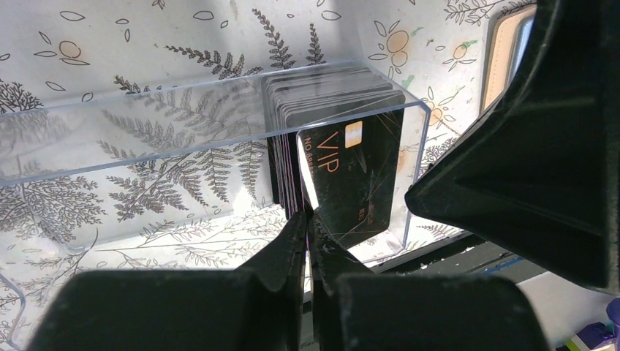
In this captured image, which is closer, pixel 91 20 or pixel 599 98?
pixel 599 98

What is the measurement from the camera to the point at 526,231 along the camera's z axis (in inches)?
4.58

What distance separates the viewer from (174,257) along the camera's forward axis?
221 mm

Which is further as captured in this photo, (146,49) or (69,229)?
(69,229)

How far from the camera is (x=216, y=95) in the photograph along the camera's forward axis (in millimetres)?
161

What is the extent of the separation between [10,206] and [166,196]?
78 millimetres

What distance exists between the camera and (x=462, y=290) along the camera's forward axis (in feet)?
0.107

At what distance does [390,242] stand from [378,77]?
169mm

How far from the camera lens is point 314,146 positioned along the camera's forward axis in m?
0.126

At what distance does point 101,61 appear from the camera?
0.139 m

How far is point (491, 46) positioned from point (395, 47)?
0.061 meters

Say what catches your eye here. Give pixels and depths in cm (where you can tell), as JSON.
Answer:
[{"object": "tan card holder", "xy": [505, 61], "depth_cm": 19.0}, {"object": "clear tray", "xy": [147, 124]}]

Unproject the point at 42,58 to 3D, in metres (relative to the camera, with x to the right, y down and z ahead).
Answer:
(-0.115, -0.052, 0.133)

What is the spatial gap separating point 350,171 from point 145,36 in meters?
0.109

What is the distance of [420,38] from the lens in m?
0.172

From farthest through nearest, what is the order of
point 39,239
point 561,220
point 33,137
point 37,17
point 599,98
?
point 39,239
point 33,137
point 37,17
point 561,220
point 599,98

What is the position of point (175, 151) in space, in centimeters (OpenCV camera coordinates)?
(-7.4, -1.5, 17.1)

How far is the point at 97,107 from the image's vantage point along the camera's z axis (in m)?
0.150
